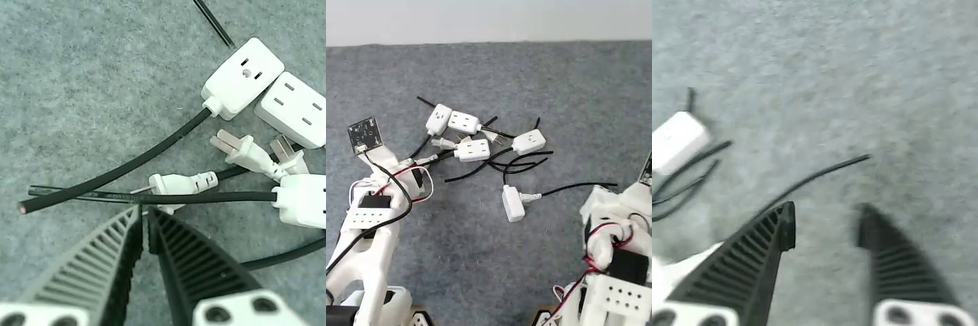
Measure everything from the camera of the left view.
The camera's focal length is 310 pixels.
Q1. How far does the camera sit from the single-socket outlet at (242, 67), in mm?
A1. Approximately 192 mm.

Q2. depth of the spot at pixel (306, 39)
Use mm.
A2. Approximately 247 mm.

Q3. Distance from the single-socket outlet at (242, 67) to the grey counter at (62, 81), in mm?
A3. Approximately 110 mm.

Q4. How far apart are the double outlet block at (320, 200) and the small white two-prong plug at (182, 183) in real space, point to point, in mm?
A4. Approximately 76 mm.

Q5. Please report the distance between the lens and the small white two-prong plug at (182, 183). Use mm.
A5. Approximately 173 mm.

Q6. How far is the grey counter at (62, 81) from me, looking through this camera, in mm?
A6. Approximately 185 mm.

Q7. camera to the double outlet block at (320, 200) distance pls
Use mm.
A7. Approximately 165 mm.

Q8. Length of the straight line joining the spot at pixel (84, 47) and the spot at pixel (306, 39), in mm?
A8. Approximately 176 mm.

